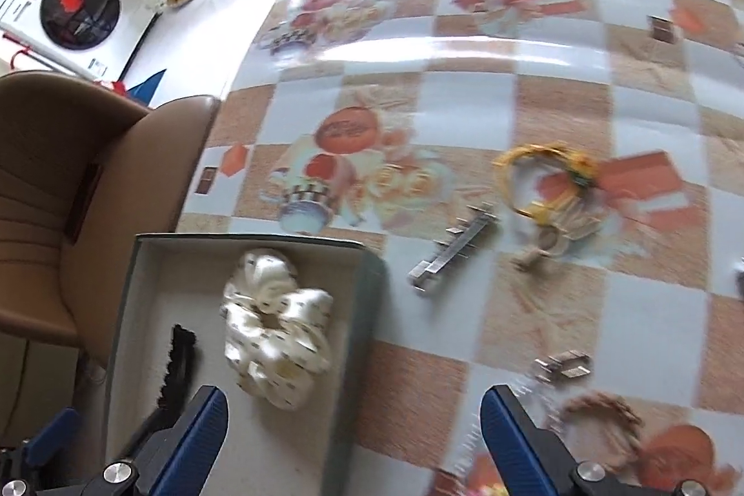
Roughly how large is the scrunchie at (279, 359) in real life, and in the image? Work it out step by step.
Real span ~ 9.0 cm
Edges: (274, 405), (278, 253)
Apparent span = sqrt((278 - 274)**2 + (405 - 253)**2) = 152 px
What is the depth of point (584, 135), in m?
0.199
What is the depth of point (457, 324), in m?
0.214
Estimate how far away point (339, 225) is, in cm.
25.9
